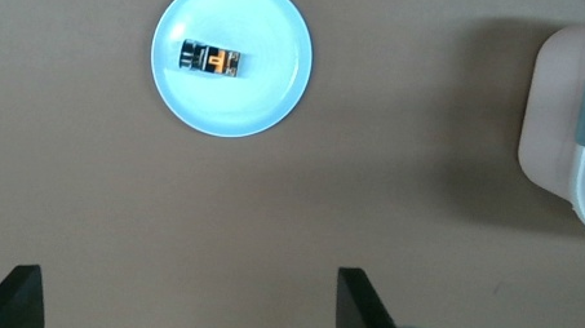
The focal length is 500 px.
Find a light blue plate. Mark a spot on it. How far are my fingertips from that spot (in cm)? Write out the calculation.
Where the fingertips would meet: at (189, 295), depth ≈ 16.4 cm
Light blue plate: at (235, 13), depth ≈ 58.9 cm
Ahead = object depth - fingertip depth = 58.9 - 16.4 = 42.5 cm
Right of the fingertips ≈ 2.7 cm
Down from the fingertips ≈ -17.1 cm
Distance = √(ahead² + right² + down²) = √(42.5² + 2.7² + (-17.1)²) = 45.9 cm
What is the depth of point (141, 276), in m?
0.63
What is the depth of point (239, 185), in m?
0.62
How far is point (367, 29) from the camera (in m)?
0.60
